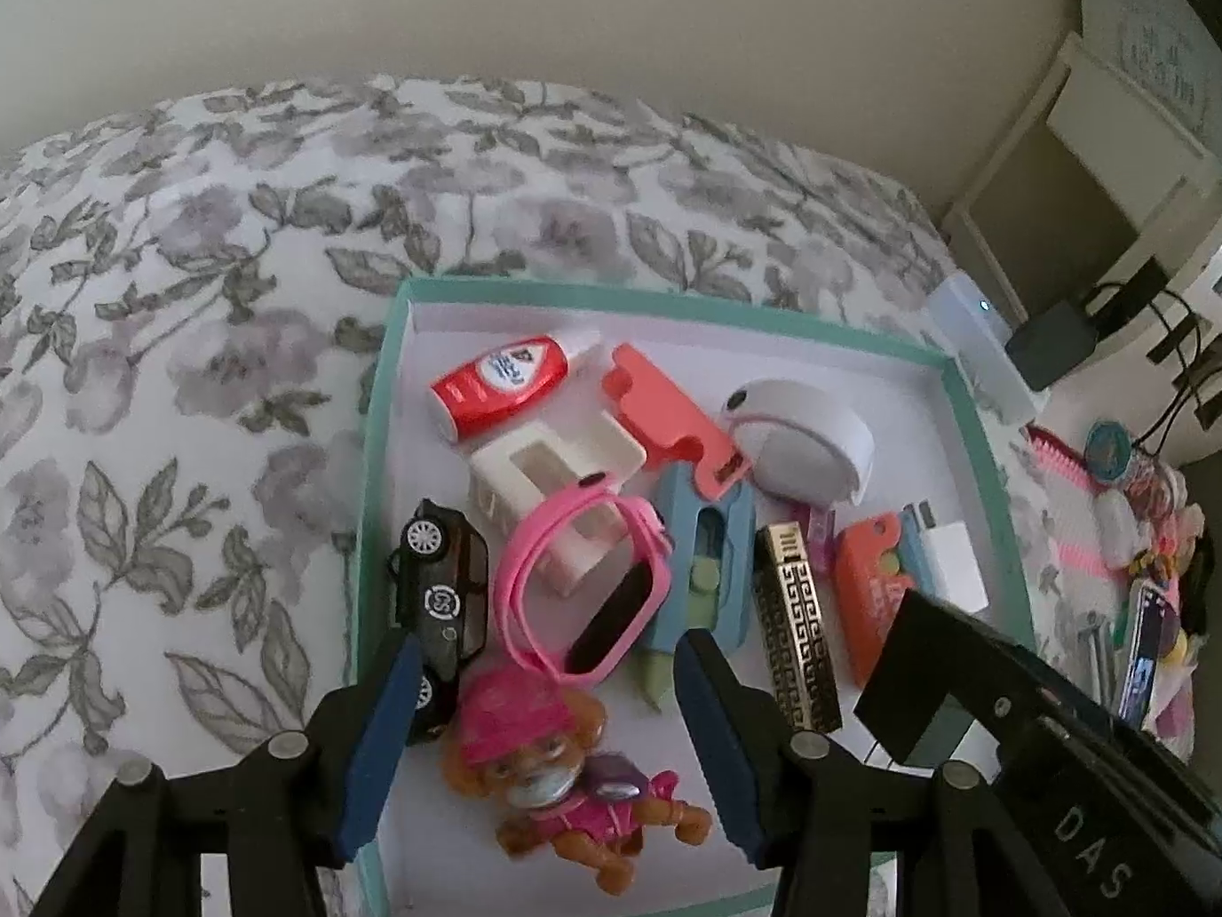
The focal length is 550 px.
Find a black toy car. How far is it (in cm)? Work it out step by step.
Location: (440, 558)
Opposite edges: (431, 502), (454, 711)
Apparent size = √((454 - 431)² + (711 - 502)²) = 210 px
Real size ≈ 6.1 cm
Distance from the camera = focal length · real size / apparent size = 550 · 6.1 / 210 = 16.0 cm
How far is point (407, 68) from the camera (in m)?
0.329
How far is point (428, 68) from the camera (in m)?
0.331
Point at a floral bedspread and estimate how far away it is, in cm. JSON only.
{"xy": [104, 362], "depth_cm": 19.6}
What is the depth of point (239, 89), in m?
0.300
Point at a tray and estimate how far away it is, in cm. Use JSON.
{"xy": [440, 887], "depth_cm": 14.4}
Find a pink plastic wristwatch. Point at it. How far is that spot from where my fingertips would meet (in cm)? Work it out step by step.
Where the fingertips would meet: at (542, 643), depth ≈ 13.1 cm
Pink plastic wristwatch: at (627, 610), depth ≈ 16.3 cm
Ahead = object depth - fingertip depth = 16.3 - 13.1 = 3.2 cm
Right of the fingertips ≈ 2.6 cm
Down from the fingertips ≈ -0.1 cm
Distance = √(ahead² + right² + down²) = √(3.2² + 2.6² + (-0.1)²) = 4.1 cm
